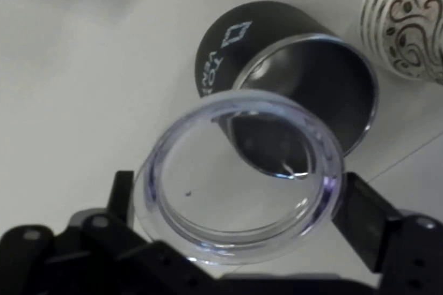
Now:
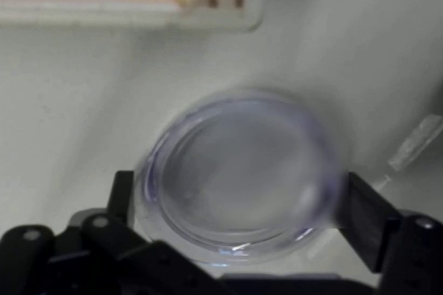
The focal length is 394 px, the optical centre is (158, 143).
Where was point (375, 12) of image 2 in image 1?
[162, 7]
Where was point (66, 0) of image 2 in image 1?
out of view
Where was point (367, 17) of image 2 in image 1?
[158, 8]
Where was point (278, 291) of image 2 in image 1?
on the gripper
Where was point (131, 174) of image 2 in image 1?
on the gripper
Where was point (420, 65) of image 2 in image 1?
[182, 43]
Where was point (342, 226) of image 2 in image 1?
on the gripper
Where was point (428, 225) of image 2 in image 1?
on the gripper
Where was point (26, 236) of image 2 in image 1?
on the gripper
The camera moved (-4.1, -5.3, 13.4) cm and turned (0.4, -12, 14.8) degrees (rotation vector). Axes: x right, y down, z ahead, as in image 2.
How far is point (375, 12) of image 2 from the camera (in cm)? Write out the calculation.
In image 1: (162, 7)
Lens distortion: small
With the camera's turn undone = (162, 7) rotated by (-0.4, 12, -14.8) degrees = (209, 1)
Shift in x = 209 - 375 = -166 px
Pixels from centre = 209 - 158 = 51 px
Depth = (focal length * move right - pixels from centre * move ahead) / shift = (394 * (-4.1) - 51 * 13.4) / (-166) = (-1615.4 - 683.4) / (-166) = -2298.8 / (-166) = 13.8 cm
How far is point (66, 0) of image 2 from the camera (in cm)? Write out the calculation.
In image 1: out of view, so can't triangulate
Depth ≈ 7.8 cm
